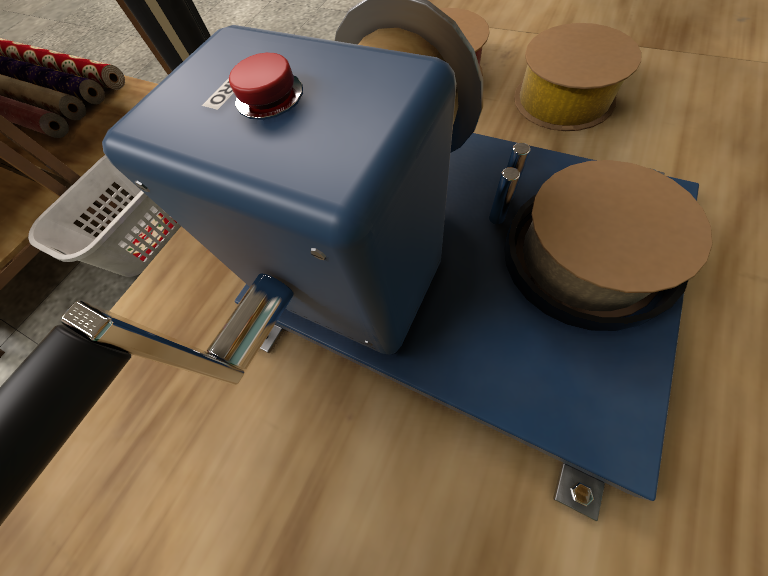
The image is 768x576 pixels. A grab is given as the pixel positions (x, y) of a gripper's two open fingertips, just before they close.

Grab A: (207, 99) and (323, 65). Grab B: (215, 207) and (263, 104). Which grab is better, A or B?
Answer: A

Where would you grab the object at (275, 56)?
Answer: [[209, 114], [324, 70]]

